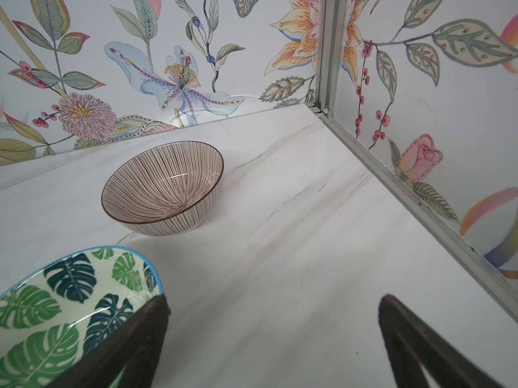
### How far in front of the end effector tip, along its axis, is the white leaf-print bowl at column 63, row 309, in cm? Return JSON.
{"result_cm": 4.5}

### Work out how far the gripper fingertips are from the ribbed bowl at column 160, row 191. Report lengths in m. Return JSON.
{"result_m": 0.205}

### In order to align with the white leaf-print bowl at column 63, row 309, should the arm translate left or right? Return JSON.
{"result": "left"}

